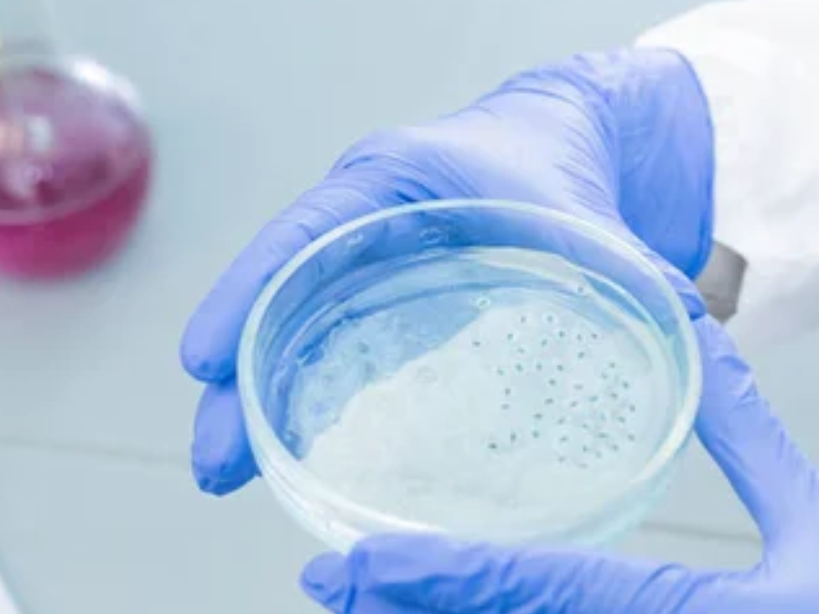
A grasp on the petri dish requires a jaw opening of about 9.9 cm.
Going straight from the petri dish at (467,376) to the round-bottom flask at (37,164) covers 27.8 cm.
